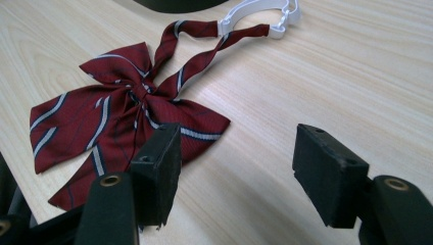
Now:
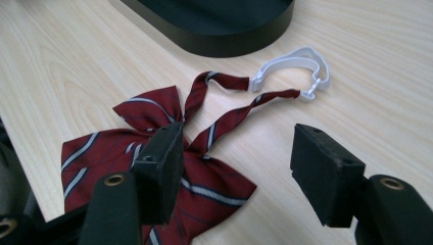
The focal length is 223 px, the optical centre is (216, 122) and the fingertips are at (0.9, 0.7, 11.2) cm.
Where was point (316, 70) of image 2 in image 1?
[285, 5]
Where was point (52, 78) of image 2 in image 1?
[21, 53]
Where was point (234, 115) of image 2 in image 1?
[202, 58]
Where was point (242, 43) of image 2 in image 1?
out of view
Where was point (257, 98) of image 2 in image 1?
[225, 36]
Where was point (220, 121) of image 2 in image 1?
[187, 66]
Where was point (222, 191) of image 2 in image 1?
[194, 128]
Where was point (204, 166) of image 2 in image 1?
[174, 107]
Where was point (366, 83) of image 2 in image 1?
[339, 13]
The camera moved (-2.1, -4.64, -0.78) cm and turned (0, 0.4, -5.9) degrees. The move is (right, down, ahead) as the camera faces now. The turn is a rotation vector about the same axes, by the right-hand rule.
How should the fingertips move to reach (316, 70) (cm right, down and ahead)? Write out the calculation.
In image 1: (285, 5)
Lens distortion: small
Corrected for the turn = (285, 5) rotated by (0, -0.4, 5.9) degrees = (295, 13)
Disparity in y = 13 - 70 = -57 px
Pixels from centre = 13 - 122 = -109 px
Depth = (focal length * move down - pixels from centre * move ahead) / disparity = (223 * (-4.64) - (-109) * (-0.78)) / (-57) = (-1034.72 - 85.02) / (-57) = -1119.74 / (-57) = 19.6 cm
Right of the camera = (x - centre x) * depth / focal length = (316 - 216) * 19.6 / 223 = 8.8 cm
Down from the camera = (y - centre y) * depth / focal length = (70 - 122) * 19.6 / 223 = -4.6 cm
Offset = (right, down, depth) - fingertips = (8.8, -4.6, 19.6) - (0.9, 0.7, 11.2) = (7.9, -5.3, 8.4) cm
Is that point where the fingertips would close? no
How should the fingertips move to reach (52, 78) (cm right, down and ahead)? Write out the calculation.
In image 1: (21, 53)
Lens distortion: small
Corrected for the turn = (21, 53) rotated by (0, -0.4, 5.9) degrees = (26, 33)
Disparity in y = 33 - 78 = -45 px
Pixels from centre = 33 - 122 = -89 px
Depth = (focal length * move down - pixels from centre * move ahead) / disparity = (223 * (-4.64) - (-89) * (-0.78)) / (-45) = (-1034.72 - 69.42) / (-45) = -1104.14 / (-45) = 24.5 cm
Right of the camera ~ -18.2 cm
Down from the camera ~ -4.9 cm
Offset = (right, down, depth) - fingertips = (-18.2, -4.9, 24.5) - (0.9, 0.7, 11.2) = (-19.1, -5.6, 13.3) cm
Is that point where the fingertips would close? no
